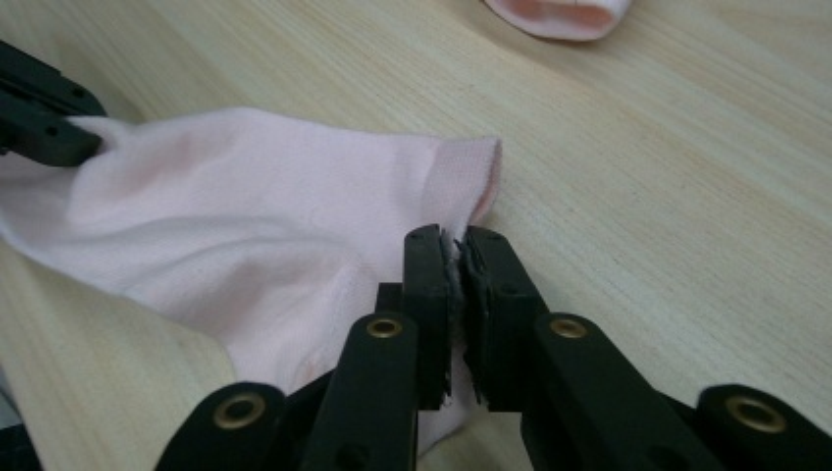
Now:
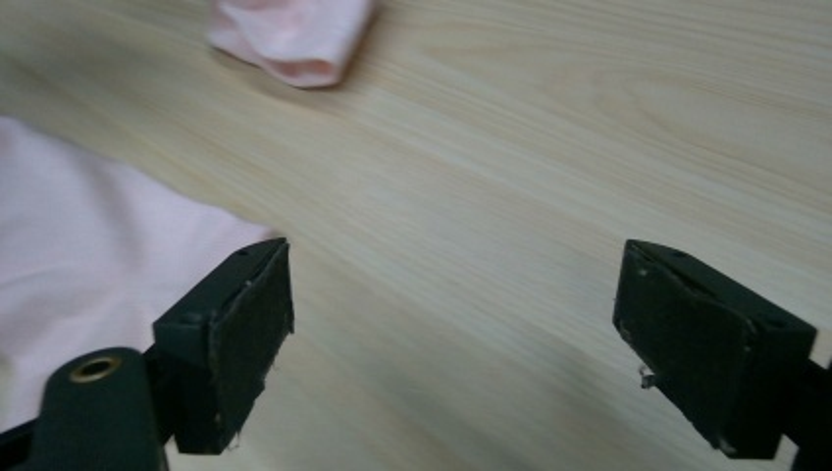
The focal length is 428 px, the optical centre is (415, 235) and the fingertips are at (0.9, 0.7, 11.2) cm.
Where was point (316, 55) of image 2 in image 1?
[596, 1]
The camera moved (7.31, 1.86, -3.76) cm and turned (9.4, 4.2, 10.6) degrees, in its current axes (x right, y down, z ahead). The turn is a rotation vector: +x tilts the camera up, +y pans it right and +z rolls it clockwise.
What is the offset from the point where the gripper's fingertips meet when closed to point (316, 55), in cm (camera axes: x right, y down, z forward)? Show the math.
Same point in image 1: (596, 1)
Lens distortion: small
With the camera's turn undone = (596, 1) rotated by (-9.4, -4.2, -10.6) degrees = (513, 66)
Disparity in x = 513 − 316 = 197 px
Pixels from centre = 513 − 415 = 98 px
Depth = (focal length × move right − pixels from centre × move ahead) ÷ disparity = (428 × 7.31 − 98 × (-3.76)) ÷ 197 = (3128.68 − (-368.48)) ÷ 197 = 3497.16 ÷ 197 = 17.8 cm
Right of the camera = (x − centre x) × depth ÷ focal length = (316 − 415) × 17.8 ÷ 428 = -4.1 cm
Down from the camera = (y − centre y) × depth ÷ focal length = (55 − 235) × 17.8 ÷ 428 = -7.5 cm
From the fingertips = (right, down, depth) − fingertips = (-4.1, -7.5, 17.8) − (0.9, 0.7, 11.2) = (-5.0, -8.2, 6.6) cm
Between the fingers? no
